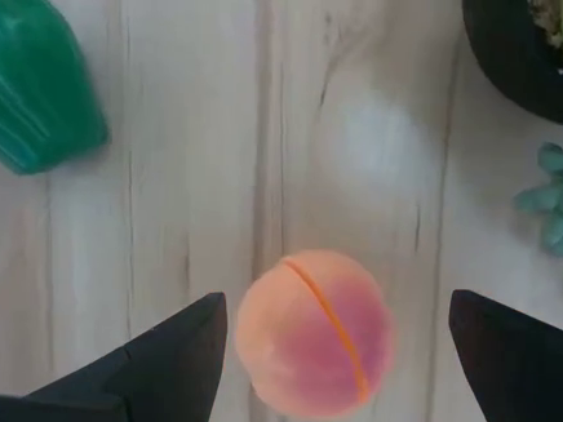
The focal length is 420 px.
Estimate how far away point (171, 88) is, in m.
0.16
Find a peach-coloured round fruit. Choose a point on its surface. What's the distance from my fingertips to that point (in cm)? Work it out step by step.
Where the fingertips would meet: pixel (340, 306), depth: about 10.9 cm
Peach-coloured round fruit: pixel (314, 331), depth: about 12.2 cm
Forward = object depth - fingertip depth = 12.2 - 10.9 = 1.3 cm
Right of the fingertips: about -0.6 cm
Down from the fingertips: about 0.9 cm
Straight-line distance = sqrt(forward^2 + right^2 + down^2) = sqrt(1.3^2 + (-0.6)^2 + 0.9^2) = 1.7 cm
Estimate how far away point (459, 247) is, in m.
0.16
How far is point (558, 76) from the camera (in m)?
0.10
